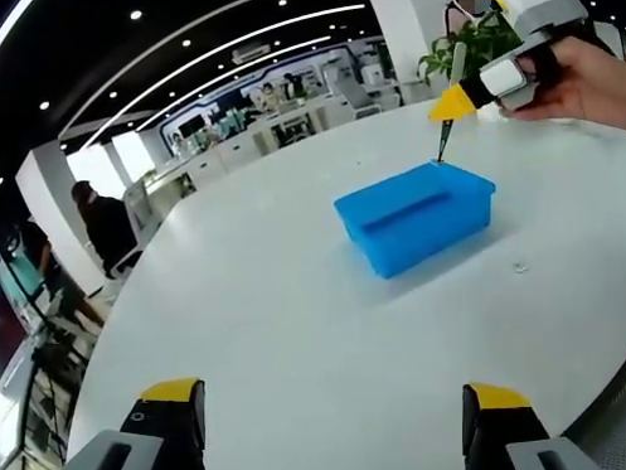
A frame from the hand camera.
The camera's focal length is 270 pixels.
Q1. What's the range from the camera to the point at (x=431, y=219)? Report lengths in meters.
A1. The point at (x=431, y=219) sits about 0.245 m away.

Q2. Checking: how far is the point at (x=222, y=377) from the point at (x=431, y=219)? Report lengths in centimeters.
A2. Best guess: 27.1 cm.

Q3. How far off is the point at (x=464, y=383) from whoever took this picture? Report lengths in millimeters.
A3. 150 mm from the camera.

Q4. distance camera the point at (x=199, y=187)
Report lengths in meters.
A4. 2.514 m from the camera.

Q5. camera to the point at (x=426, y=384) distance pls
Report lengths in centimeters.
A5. Looks like 16.4 cm.

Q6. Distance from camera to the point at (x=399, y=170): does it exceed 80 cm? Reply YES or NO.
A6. NO

